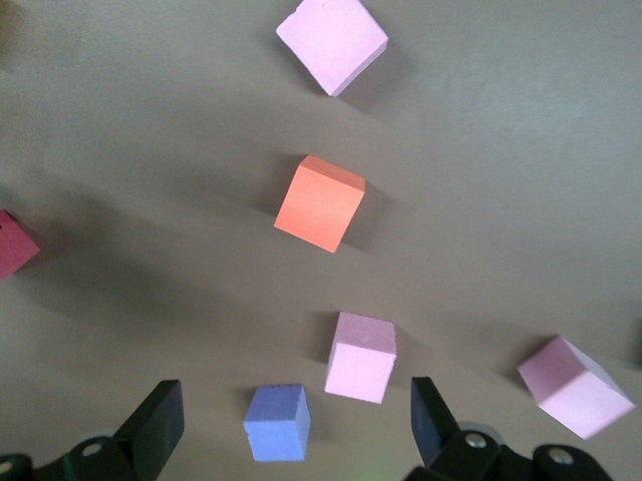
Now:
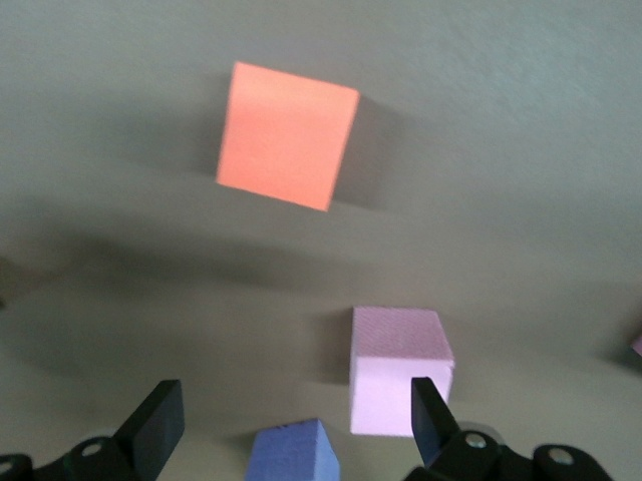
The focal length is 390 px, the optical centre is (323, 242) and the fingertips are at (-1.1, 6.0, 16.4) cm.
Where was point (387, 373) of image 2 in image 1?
[354, 357]
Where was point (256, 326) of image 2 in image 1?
[271, 313]
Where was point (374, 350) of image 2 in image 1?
[349, 340]
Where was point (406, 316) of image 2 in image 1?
[373, 323]
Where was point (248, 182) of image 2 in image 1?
[292, 229]
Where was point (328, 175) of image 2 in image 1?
[340, 232]
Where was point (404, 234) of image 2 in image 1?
[380, 271]
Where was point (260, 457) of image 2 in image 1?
[258, 403]
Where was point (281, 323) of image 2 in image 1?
[289, 314]
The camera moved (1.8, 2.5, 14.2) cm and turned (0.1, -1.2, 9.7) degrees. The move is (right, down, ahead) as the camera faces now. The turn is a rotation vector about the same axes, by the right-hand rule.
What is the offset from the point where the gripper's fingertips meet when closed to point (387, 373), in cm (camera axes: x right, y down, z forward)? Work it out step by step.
Same point in image 1: (354, 357)
Lens distortion: small
With the camera's turn undone = (354, 357) rotated by (-0.1, 1.2, -9.7) degrees = (381, 350)
Shift in y = 350 - 373 = -23 px
Pixels from centre = 350 - 242 = 108 px
Depth = (focal length * move down - pixels from centre * move ahead) / shift = (390 * 2.5 - 108 * 14.2) / (-23) = (975 - 1533.6) / (-23) = -558.6 / (-23) = 24.3 cm
Right of the camera = (x - centre x) * depth / focal length = (387 - 323) * 24.3 / 390 = 4.0 cm
Down from the camera = (y - centre y) * depth / focal length = (373 - 242) * 24.3 / 390 = 8.2 cm
Offset = (right, down, depth) - fingertips = (4.0, 8.2, 24.3) - (-1.1, 6.0, 16.4) = (5.1, 2.2, 7.9) cm
Would closing now pinch that exact spot? no
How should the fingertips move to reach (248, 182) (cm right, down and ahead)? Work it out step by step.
Same point in image 1: (292, 229)
Lens distortion: small
With the camera's turn undone = (292, 229) rotated by (-0.1, 1.2, -9.7) degrees = (298, 234)
Shift in y = 234 - 182 = 52 px
Pixels from centre = 234 - 242 = -8 px
Depth = (focal length * move down - pixels from centre * move ahead) / shift = (390 * 2.5 - (-8) * 14.2) / 52 = (975 - (-113.6)) / 52 = 1088.6 / 52 = 20.9 cm
Right of the camera = (x - centre x) * depth / focal length = (248 - 323) * 20.9 / 390 = -4.0 cm
Down from the camera = (y - centre y) * depth / focal length = (182 - 242) * 20.9 / 390 = -3.2 cm
Offset = (right, down, depth) - fingertips = (-4.0, -3.2, 20.9) - (-1.1, 6.0, 16.4) = (-2.9, -9.2, 4.5) cm
Would closing now pinch that exact spot? no
